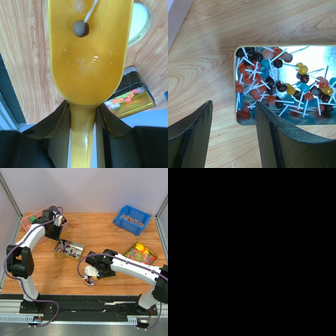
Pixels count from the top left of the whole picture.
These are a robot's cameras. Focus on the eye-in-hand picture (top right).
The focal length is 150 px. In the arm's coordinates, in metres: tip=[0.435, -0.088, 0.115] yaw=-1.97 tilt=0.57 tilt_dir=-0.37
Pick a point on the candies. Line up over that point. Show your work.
Candies: at (290, 87)
Going straight down, the gripper lands at: (235, 80)
Gap right in the picture ≈ 0.087 m
Gap up in the picture ≈ -0.013 m
Picture right, in the arm's axes = (cos(yaw), sin(yaw)) = (cos(-1.97), sin(-1.97)) = (-0.389, -0.921)
Picture up, in the arm's axes = (-sin(yaw), cos(yaw)) = (0.921, -0.389)
Move = gap right * picture right + gap up * picture up = 0.087 * (-0.389, -0.921) + (-0.013) * (0.921, -0.389) = (-0.046, -0.075) m
Goal = tip + move = (0.435, -0.088) + (-0.046, -0.075) = (0.389, -0.163) m
Distance to move = sqrt((-0.046)^2 + (-0.075)^2) = 0.088 m
Lined up to begin with (within 0.02 m)? 0.088 >= 0.02, so no
